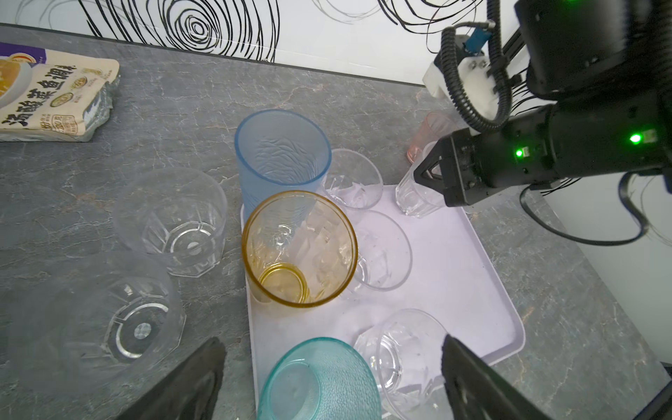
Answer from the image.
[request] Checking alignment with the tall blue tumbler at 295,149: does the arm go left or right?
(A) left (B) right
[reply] A
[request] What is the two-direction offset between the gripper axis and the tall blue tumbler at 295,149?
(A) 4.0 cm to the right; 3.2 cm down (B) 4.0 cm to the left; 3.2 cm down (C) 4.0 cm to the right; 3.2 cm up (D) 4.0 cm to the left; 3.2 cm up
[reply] D
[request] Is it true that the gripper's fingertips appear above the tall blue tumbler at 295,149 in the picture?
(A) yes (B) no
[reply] B
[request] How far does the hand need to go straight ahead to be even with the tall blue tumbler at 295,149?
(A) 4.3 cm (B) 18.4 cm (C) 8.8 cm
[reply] B
